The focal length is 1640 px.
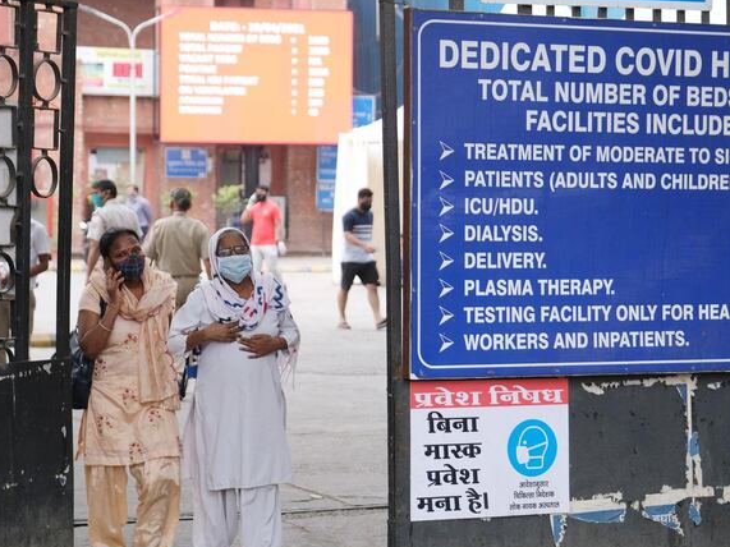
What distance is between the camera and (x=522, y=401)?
19.5ft

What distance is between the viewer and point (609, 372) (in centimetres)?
600

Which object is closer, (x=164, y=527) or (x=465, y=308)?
(x=465, y=308)

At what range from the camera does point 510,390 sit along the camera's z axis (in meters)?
5.93

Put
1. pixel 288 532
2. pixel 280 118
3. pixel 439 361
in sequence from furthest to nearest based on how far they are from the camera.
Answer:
pixel 280 118 > pixel 288 532 > pixel 439 361

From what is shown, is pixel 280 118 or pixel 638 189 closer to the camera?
pixel 638 189

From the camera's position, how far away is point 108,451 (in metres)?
7.22

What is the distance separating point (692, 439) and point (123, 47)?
1767 inches

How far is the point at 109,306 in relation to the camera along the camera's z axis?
725 cm

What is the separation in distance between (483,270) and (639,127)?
788 millimetres

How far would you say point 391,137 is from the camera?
18.9ft

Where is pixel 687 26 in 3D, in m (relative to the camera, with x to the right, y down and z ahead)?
(1.18, -0.90, 5.98)

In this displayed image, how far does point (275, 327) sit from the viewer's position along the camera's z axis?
24.1 ft

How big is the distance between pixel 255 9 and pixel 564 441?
42.6 meters

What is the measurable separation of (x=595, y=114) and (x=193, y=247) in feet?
29.4

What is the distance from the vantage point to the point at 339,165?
87.5 feet

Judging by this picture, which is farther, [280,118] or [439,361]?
[280,118]

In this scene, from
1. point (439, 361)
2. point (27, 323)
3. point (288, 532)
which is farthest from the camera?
point (288, 532)

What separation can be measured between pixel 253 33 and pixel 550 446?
42.5 metres

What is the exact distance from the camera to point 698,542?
6.19 metres

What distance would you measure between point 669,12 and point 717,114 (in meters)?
0.83

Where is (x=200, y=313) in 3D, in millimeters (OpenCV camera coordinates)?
(-733, 179, 7285)

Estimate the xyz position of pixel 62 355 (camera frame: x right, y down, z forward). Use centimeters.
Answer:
(-130, 35, 701)
